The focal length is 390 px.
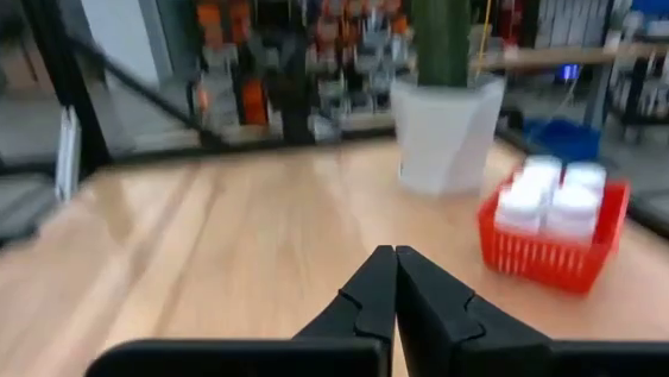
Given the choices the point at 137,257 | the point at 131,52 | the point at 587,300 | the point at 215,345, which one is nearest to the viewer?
the point at 215,345

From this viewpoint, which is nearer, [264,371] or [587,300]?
[264,371]

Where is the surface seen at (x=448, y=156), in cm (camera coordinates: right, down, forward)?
(14.2, -4.0, 47.3)

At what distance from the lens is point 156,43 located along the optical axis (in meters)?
4.01

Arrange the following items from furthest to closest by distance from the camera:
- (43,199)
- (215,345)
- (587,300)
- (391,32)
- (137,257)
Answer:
1. (391,32)
2. (43,199)
3. (137,257)
4. (587,300)
5. (215,345)

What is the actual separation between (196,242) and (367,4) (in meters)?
2.06

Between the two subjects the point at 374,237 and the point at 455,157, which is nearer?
the point at 374,237

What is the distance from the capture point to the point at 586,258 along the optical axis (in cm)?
29.3

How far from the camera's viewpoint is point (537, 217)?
32.7 cm

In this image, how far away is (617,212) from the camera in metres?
0.35

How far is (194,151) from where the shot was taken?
0.71 m

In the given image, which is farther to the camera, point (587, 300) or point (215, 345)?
point (587, 300)

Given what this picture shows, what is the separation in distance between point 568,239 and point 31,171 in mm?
809

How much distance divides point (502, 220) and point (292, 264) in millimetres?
205

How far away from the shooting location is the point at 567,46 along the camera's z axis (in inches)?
92.52

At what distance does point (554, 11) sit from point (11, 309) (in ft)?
9.08

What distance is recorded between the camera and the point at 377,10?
2.16m

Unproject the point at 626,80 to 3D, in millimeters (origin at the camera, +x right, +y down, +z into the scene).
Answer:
(2240, -830, 2824)

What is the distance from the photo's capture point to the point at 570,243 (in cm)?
29.5

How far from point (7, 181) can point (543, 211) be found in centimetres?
80.2

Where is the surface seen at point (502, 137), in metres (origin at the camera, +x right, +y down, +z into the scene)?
(0.302, -0.092, 0.679)

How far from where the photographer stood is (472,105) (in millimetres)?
436

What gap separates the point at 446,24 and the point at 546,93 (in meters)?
4.14
